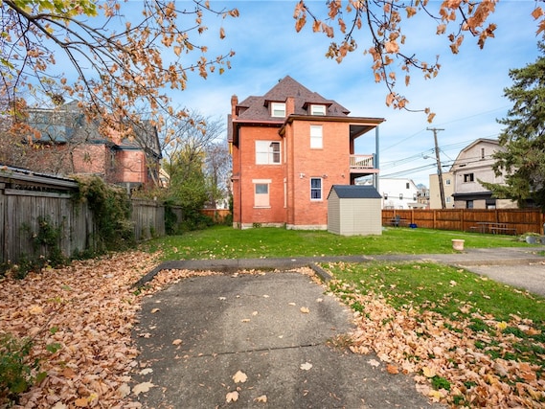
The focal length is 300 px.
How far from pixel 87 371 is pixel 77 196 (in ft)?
24.2

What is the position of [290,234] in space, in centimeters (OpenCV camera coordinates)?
(102, 162, 1640)

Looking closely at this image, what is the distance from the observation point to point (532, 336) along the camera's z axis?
384 centimetres

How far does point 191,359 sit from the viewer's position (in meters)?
3.54

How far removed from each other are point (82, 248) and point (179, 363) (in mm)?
7657

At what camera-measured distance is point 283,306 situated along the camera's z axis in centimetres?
520

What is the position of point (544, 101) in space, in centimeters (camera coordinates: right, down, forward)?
(1551, -590, 1650)

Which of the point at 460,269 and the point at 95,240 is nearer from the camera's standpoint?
the point at 460,269

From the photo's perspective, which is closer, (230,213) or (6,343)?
(6,343)

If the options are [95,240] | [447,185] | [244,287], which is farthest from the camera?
[447,185]

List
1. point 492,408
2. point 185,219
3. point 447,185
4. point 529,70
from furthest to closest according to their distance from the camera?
point 447,185 → point 185,219 → point 529,70 → point 492,408

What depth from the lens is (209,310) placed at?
510cm

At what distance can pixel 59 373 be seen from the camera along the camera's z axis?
10.0 ft

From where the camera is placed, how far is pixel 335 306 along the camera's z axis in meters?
5.13

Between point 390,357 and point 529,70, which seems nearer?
point 390,357

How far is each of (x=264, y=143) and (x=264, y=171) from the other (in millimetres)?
2084

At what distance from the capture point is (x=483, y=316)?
4.57m

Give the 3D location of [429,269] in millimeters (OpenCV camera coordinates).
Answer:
(4113, 1699, 7686)

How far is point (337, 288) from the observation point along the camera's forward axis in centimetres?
601

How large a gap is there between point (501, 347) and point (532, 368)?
0.52 m

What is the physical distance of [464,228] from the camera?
2235 cm

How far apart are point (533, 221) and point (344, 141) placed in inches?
500

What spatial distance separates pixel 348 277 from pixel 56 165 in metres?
18.3
